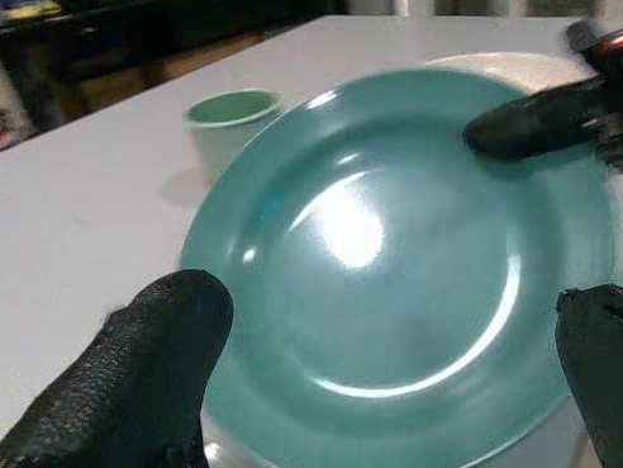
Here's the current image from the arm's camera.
The camera's distance to the spot at 208,108 is greater than its distance to the spot at 205,240 by 15.8 centimeters.
From where the picture was taken, the spot at 432,268 is about 25.0 centimeters away.
Seen from the camera, the spot at 371,164 lies at a depth of 28.9 centimeters.
